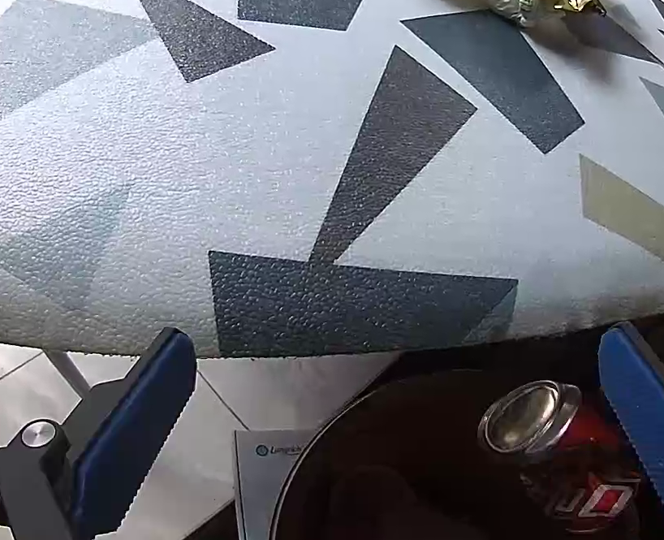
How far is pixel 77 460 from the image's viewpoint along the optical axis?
0.074 meters

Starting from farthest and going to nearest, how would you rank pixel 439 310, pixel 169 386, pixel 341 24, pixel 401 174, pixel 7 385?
pixel 7 385
pixel 341 24
pixel 401 174
pixel 439 310
pixel 169 386

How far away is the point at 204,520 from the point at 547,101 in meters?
0.572

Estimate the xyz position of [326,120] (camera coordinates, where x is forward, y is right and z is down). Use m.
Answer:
(0.219, -0.003, -0.067)

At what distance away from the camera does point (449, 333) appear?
18.4cm

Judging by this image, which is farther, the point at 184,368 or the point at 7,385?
the point at 7,385

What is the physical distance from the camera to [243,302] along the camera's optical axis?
168mm

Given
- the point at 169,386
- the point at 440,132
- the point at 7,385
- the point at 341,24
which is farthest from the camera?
the point at 7,385

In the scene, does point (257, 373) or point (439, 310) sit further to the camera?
point (257, 373)

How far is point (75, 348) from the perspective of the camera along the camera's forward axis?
0.154 meters

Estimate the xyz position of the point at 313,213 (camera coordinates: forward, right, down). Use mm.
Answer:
(190, -7, -21)

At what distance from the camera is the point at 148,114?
0.198 m

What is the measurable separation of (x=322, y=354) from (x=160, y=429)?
81mm

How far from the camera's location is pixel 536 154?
0.240 m

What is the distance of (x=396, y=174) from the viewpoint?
0.692ft

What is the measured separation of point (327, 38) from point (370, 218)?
0.125 m

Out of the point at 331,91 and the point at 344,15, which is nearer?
the point at 331,91

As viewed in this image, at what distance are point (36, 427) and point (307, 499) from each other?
238 mm

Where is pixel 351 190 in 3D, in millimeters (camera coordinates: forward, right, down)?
(200, 8, -32)

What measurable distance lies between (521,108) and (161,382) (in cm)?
24.5

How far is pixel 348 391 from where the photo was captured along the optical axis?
2.234 ft

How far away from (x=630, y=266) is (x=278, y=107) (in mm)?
186

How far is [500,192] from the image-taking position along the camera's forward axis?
21.8 centimetres
